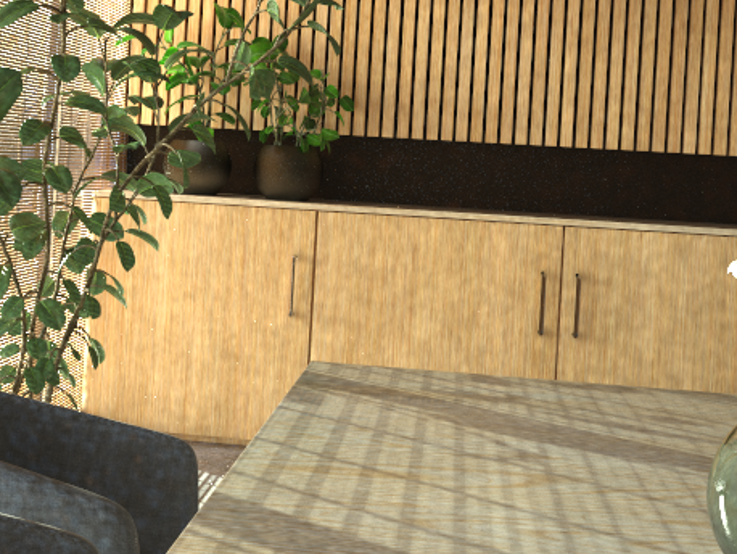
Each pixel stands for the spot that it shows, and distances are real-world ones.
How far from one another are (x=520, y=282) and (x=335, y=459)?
4.57 metres

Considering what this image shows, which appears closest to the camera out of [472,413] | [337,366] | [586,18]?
[472,413]

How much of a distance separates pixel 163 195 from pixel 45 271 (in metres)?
0.53

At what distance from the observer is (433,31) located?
7.80m

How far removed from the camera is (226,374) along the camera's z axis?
7400 mm

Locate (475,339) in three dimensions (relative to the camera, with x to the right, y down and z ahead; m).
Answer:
(0.53, 0.31, 7.31)

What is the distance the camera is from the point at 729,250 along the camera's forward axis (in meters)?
7.19

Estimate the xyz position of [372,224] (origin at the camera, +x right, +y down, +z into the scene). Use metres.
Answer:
(0.02, -0.27, 7.29)

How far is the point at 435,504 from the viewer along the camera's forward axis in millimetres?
2489

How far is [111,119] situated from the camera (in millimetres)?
5868

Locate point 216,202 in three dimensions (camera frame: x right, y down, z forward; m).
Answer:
(-0.78, -0.38, 7.32)

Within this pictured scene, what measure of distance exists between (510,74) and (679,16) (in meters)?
0.93

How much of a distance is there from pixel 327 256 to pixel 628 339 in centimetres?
154

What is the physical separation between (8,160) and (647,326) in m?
3.64

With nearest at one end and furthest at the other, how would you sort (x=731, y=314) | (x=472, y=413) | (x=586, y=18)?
1. (x=472, y=413)
2. (x=731, y=314)
3. (x=586, y=18)

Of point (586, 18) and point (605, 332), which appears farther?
point (586, 18)

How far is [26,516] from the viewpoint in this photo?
108 inches

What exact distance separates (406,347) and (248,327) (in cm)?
81

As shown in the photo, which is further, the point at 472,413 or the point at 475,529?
the point at 472,413

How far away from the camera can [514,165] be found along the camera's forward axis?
26.3ft

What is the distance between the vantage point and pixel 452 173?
8.05 metres

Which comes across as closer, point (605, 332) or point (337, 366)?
point (337, 366)

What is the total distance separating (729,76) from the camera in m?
7.72
